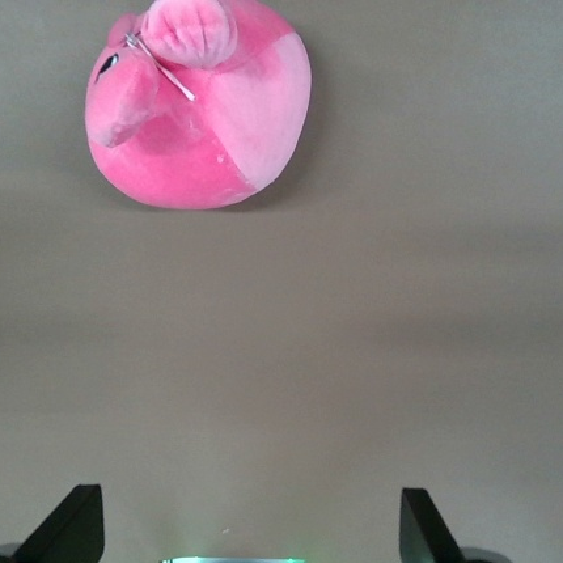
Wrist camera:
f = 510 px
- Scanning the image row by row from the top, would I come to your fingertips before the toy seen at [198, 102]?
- no
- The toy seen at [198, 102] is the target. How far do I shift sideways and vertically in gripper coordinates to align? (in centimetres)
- left by 4.7 cm and up by 17.8 cm
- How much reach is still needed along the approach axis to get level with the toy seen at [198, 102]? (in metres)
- around 0.186 m
